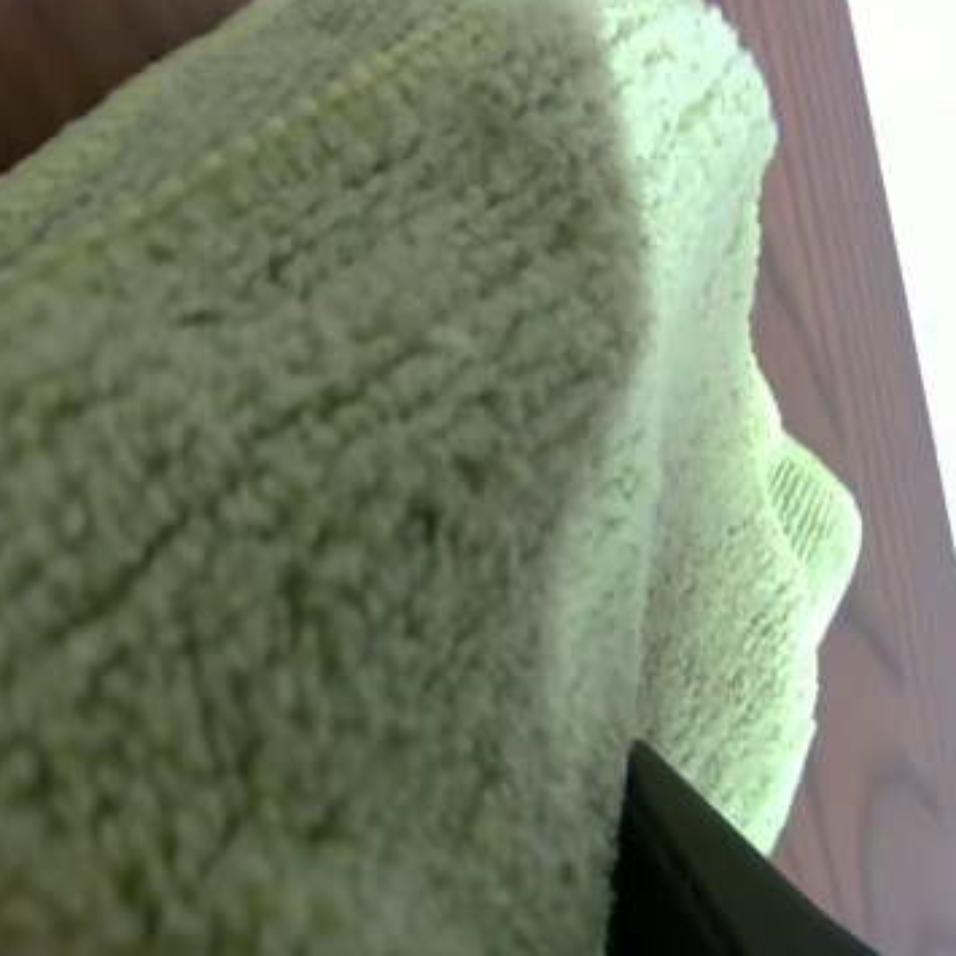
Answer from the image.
The lateral offset of the cloth at pixel (154, 593) from the gripper fingertips is 1.9 centimetres left.
The cloth at pixel (154, 593) sits 6.4 centimetres from the camera.
The gripper, to aim squarely at the cloth at pixel (154, 593), must move in the image up.
